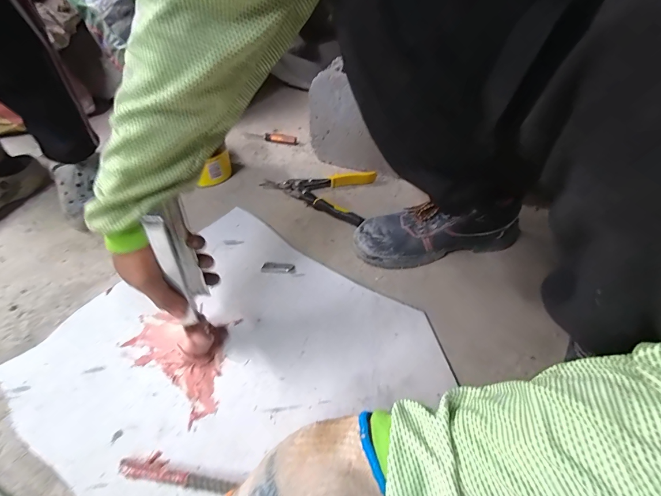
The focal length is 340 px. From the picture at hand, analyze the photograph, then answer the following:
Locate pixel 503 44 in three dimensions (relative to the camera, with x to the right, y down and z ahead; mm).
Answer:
(129, -152, 259)

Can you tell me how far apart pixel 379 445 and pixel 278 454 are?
0.09 metres

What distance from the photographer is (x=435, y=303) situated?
0.51 metres

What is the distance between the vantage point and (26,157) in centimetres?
71.5

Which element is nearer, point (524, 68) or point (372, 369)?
point (524, 68)

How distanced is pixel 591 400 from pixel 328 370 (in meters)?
0.28

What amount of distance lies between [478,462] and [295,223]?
49.1 centimetres

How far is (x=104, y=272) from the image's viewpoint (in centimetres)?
53.9

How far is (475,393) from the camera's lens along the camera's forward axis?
246 millimetres

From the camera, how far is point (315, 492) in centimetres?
23.7

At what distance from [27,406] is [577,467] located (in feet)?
1.70

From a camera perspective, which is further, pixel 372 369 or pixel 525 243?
pixel 525 243

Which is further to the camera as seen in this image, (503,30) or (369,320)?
(369,320)

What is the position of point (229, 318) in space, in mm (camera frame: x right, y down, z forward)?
(-142, 98, 469)

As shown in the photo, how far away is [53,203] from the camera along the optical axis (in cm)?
66.8

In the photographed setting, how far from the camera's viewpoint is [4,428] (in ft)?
1.21

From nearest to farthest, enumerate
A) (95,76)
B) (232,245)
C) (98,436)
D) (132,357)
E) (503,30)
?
(503,30), (98,436), (132,357), (232,245), (95,76)

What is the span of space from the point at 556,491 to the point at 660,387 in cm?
7.4

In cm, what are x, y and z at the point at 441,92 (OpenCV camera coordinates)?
(9.3, -13.1, 29.0)

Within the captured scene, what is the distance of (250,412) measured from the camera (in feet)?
1.24

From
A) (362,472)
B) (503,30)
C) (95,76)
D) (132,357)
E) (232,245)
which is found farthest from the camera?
(95,76)

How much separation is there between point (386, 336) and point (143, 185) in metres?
0.34

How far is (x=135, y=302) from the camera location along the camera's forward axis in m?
0.48
